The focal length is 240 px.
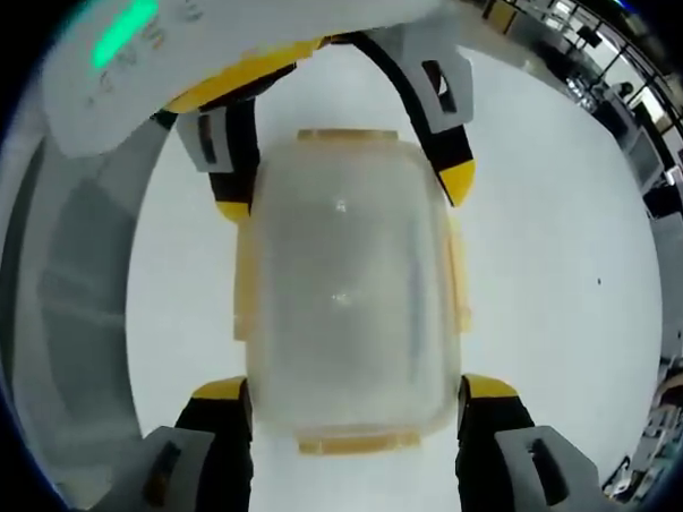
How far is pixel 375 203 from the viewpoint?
0.16m

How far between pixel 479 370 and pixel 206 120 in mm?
251

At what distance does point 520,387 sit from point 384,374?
159mm

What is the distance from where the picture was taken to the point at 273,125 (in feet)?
0.73

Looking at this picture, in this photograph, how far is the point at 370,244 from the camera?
0.501 feet

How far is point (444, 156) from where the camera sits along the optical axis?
0.10m

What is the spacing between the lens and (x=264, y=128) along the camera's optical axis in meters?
0.22

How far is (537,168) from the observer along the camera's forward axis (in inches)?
8.81

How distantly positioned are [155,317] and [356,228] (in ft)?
0.66

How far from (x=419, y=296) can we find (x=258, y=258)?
105 mm

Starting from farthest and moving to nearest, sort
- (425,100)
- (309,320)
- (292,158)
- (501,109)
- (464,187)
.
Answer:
(501,109)
(292,158)
(309,320)
(464,187)
(425,100)

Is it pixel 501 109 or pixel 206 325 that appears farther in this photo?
pixel 501 109

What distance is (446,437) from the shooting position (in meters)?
0.15

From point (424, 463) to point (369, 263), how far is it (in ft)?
0.60

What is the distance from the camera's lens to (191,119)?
77 mm

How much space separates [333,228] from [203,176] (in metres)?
0.16

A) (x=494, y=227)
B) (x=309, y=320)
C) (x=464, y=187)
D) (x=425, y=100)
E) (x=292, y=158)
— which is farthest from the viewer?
(x=494, y=227)

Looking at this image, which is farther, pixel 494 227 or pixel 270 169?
pixel 494 227

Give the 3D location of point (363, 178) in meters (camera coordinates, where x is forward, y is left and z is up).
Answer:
(0.163, -0.015, 0.055)

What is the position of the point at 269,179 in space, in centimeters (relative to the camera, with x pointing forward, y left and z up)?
(16.0, 5.2, 5.4)

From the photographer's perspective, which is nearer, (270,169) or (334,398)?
(334,398)

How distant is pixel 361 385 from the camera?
0.13 metres

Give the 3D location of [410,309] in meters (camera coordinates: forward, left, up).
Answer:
(0.141, -0.042, -0.033)
